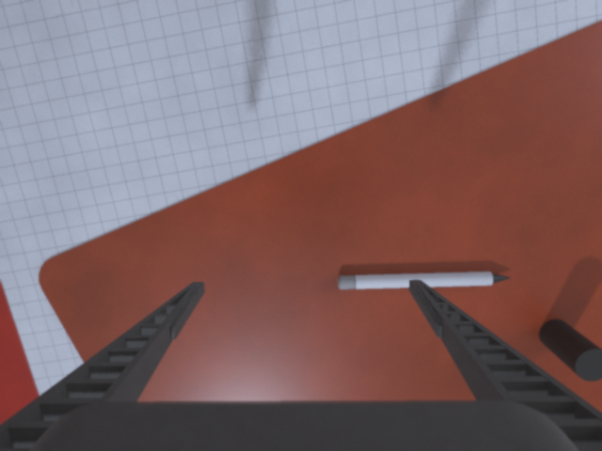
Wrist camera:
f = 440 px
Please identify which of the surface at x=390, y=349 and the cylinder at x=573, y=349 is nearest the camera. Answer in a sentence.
I'd say the cylinder at x=573, y=349.

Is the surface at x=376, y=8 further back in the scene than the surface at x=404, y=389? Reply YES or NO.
NO

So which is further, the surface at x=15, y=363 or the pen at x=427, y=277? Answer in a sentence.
The surface at x=15, y=363 is more distant.

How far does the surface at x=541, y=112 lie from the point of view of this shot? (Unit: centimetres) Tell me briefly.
Roughly 22.8 centimeters.

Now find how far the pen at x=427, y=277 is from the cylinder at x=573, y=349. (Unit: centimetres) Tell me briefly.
Approximately 8.0 centimeters.

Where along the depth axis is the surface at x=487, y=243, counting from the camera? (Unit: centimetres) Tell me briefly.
About 24.4 centimeters from the camera.

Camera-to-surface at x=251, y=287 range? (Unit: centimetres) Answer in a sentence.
The camera is 25.2 centimeters from the surface at x=251, y=287.

